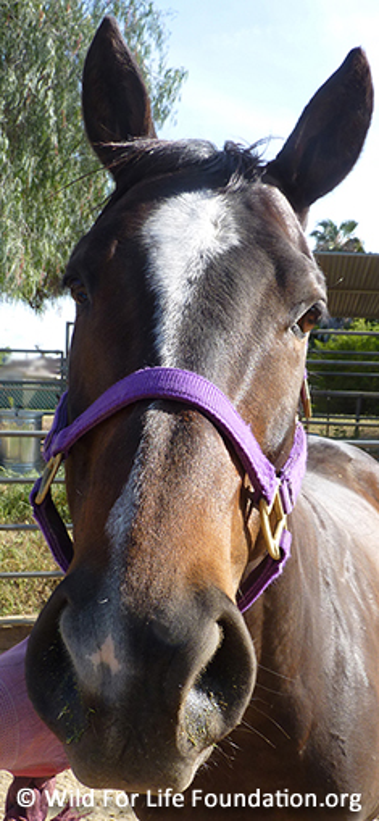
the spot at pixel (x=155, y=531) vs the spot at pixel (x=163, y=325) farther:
spot at pixel (x=163, y=325)
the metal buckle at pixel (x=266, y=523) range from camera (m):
0.61
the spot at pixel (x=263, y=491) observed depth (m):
0.60
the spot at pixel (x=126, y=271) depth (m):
0.64
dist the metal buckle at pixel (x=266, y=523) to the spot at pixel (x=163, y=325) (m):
0.16
